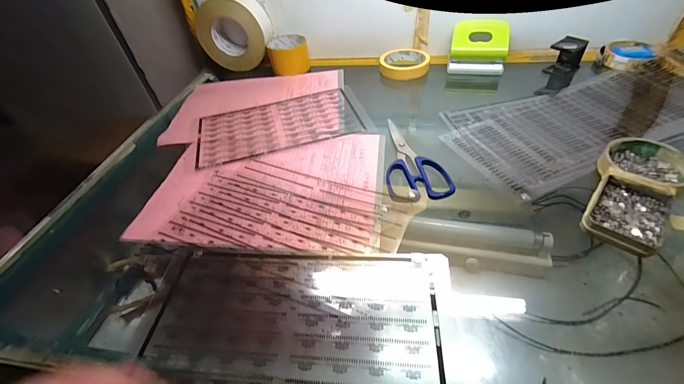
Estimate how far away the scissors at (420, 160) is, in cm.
41.8
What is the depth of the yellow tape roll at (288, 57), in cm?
64.8
